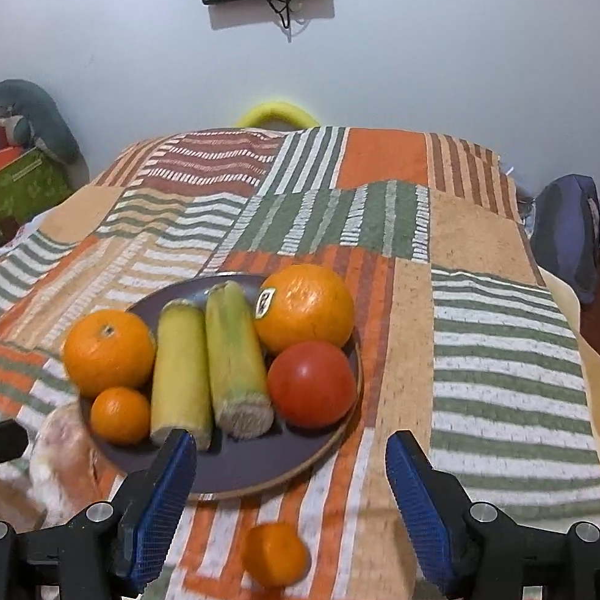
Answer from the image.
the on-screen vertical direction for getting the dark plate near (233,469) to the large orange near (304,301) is up
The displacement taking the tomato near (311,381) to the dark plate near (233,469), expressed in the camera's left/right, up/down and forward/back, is 2 inches to the left, 2 inches down and 0 inches forward.
